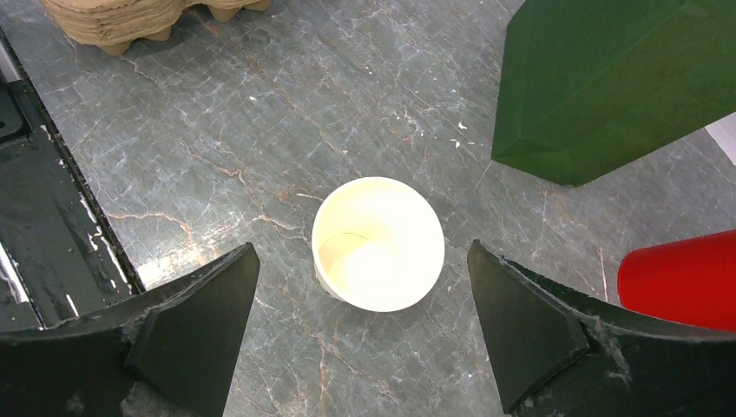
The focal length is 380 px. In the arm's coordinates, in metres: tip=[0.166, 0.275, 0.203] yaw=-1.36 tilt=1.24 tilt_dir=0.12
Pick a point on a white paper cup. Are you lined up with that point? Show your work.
White paper cup: at (377, 230)
Where the gripper would land if it went straight down: (328, 283)
Offset right in the picture ≈ 0.052 m
Offset up in the picture ≈ 0.058 m
Picture right, in the arm's axes = (cos(yaw), sin(yaw)) = (cos(-1.36), sin(-1.36)) = (0.209, -0.978)
Picture up, in the arm's axes = (-sin(yaw), cos(yaw)) = (0.978, 0.209)
Move = offset right * picture right + offset up * picture up = 0.052 * (0.209, -0.978) + 0.058 * (0.978, 0.209) = (0.068, -0.039) m
New position = tip + move = (0.166, 0.275) + (0.068, -0.039) = (0.234, 0.236) m
Distance to move = sqrt(0.068^2 + (-0.039)^2) = 0.078 m
Lined up (within 0.02 m)? 0.078 >= 0.02, so no
